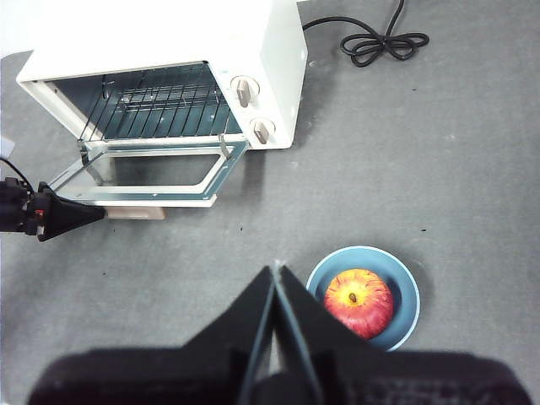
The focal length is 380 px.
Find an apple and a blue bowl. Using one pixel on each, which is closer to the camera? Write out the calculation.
Apple: at (359, 299), depth ≈ 40.0 cm
Blue bowl: at (374, 259), depth ≈ 44.6 cm
Depths: 40.0 < 44.6
Closer: apple
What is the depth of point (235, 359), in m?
0.06
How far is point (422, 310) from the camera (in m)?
0.44
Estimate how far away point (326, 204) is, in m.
0.54
